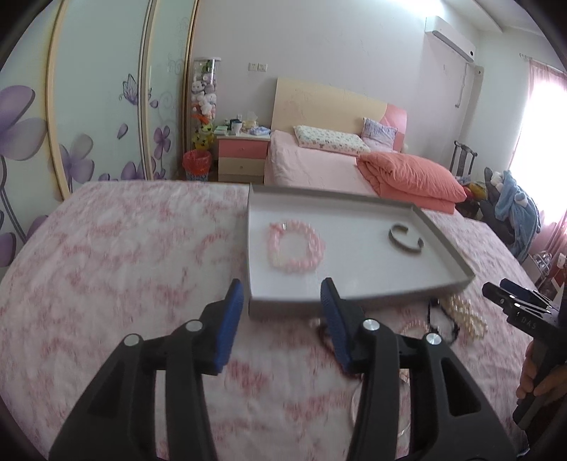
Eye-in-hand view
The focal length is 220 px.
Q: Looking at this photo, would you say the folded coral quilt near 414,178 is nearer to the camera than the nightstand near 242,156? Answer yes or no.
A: yes
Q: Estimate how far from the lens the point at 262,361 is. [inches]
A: Close to 6.3 in.
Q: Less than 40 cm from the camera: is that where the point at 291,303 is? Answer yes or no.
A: yes
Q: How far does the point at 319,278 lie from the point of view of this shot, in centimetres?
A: That's 24.3 cm.
